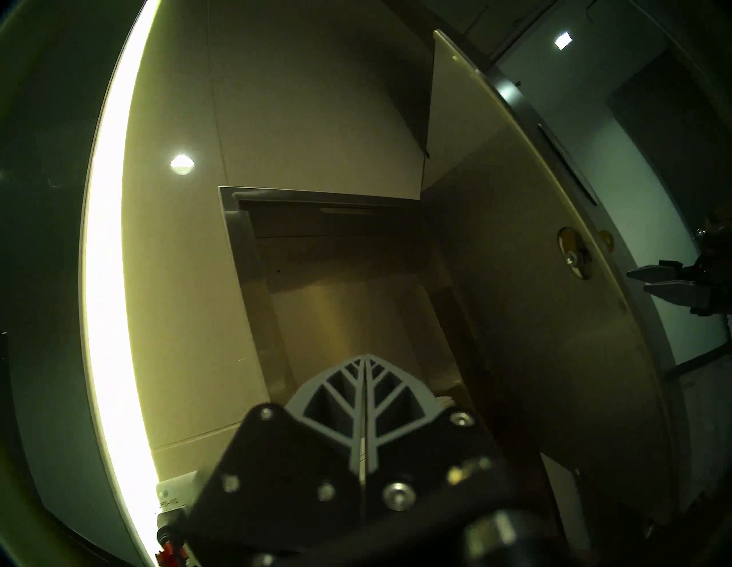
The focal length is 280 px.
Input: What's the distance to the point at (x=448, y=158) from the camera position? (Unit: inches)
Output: 14 in
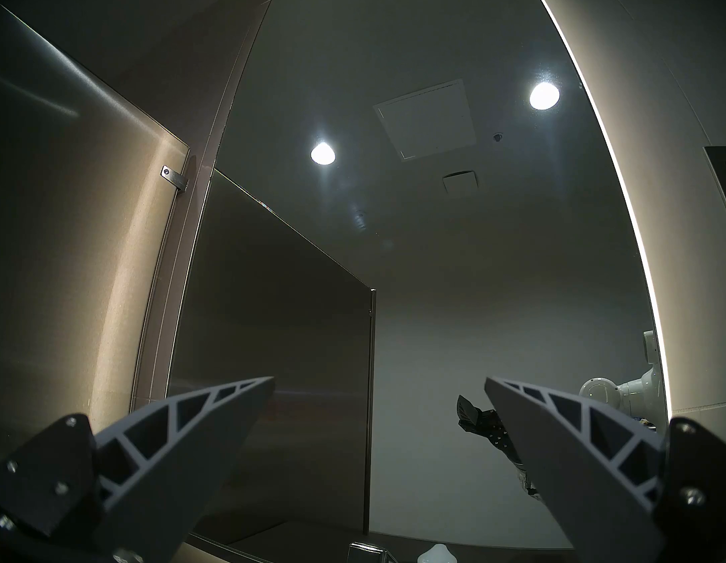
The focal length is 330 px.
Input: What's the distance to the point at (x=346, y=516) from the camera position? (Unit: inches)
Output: 44 in
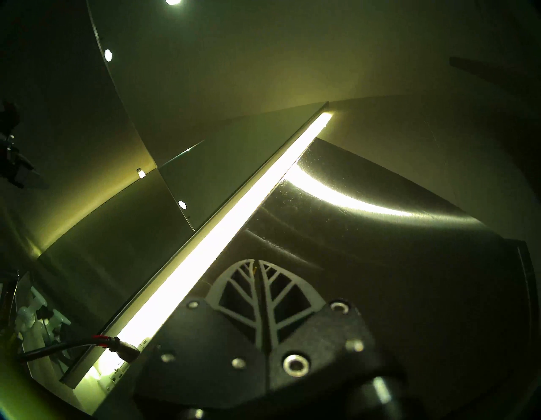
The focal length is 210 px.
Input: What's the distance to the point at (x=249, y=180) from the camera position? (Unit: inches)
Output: 22 in
